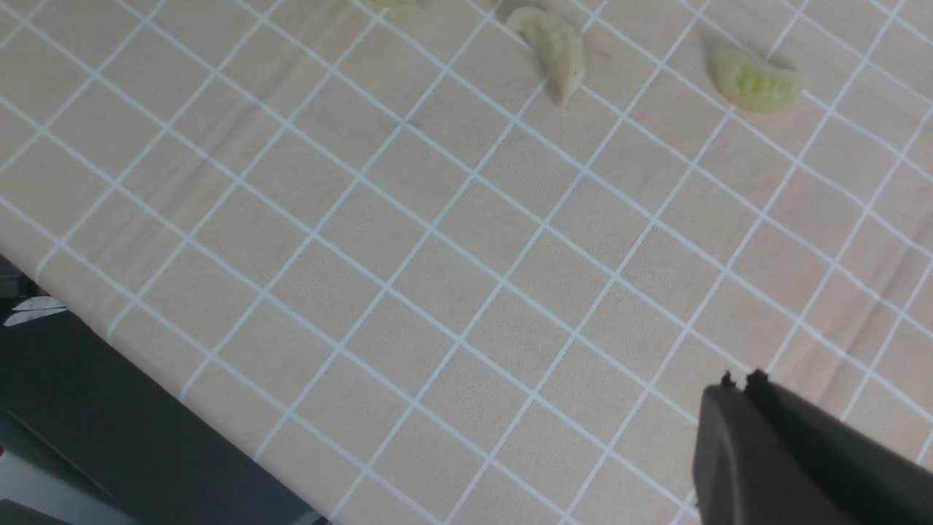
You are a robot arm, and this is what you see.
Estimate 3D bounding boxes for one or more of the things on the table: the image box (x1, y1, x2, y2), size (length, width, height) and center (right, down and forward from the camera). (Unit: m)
- pale curved fruit slice: [711, 43, 804, 112]; [0.054, 0.030, 0.024]; [0.162, -0.106, 0.381] m

